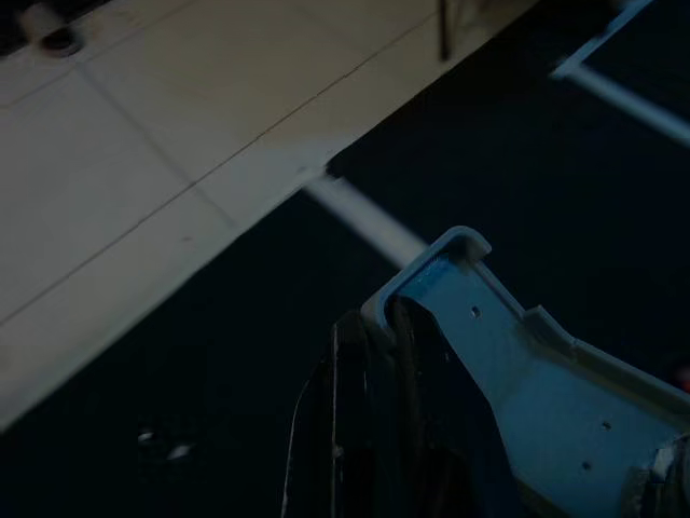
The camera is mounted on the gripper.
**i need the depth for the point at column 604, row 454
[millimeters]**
123 mm

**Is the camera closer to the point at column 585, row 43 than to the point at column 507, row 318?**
no

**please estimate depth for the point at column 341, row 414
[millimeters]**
71 mm

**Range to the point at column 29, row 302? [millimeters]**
857 mm

